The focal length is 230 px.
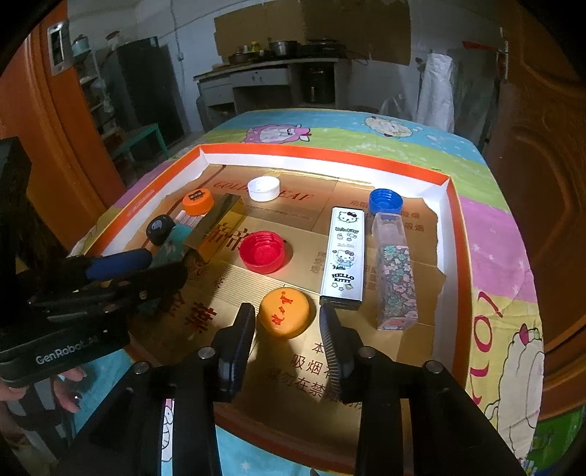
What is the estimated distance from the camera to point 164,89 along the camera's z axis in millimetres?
1829

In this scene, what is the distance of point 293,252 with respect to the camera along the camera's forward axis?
0.162 meters

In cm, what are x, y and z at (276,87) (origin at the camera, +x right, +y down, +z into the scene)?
(-9.5, -125.0, 140.6)

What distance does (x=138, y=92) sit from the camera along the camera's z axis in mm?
1567

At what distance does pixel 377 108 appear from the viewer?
1.532 m

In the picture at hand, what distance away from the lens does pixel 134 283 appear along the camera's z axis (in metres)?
0.101

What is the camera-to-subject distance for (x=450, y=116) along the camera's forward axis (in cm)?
83.8

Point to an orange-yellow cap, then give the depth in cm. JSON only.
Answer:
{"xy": [285, 311], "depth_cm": 12.3}

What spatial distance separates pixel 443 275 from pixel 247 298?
0.458 feet

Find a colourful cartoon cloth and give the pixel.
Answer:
(494, 256)

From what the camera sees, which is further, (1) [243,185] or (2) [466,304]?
(1) [243,185]

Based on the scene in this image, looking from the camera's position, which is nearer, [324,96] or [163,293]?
[163,293]

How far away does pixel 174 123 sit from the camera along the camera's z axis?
2.192 meters

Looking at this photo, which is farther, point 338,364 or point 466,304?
point 466,304

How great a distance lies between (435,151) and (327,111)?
245 mm

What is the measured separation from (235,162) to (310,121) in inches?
7.64

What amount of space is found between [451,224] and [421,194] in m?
0.052

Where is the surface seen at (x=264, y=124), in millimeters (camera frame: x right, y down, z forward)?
(-45, -241, 384)

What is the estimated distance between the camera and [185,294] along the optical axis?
0.151 meters
